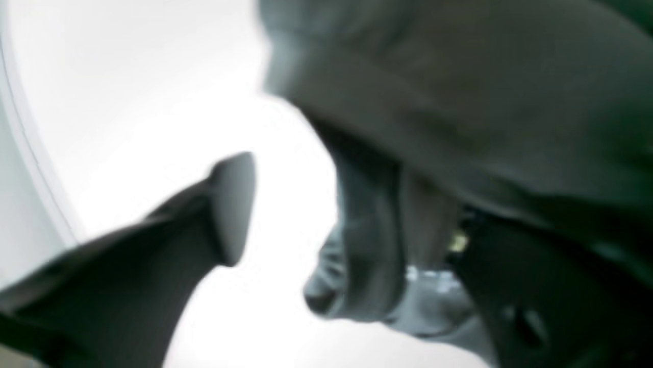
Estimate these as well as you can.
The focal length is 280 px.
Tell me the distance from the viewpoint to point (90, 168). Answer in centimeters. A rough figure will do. around 26cm
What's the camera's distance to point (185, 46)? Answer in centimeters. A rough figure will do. around 13cm
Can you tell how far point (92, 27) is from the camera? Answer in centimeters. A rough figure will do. around 16cm
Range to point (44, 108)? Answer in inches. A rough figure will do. around 10in
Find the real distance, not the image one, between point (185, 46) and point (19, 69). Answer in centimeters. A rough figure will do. around 22cm
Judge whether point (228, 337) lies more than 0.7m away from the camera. no
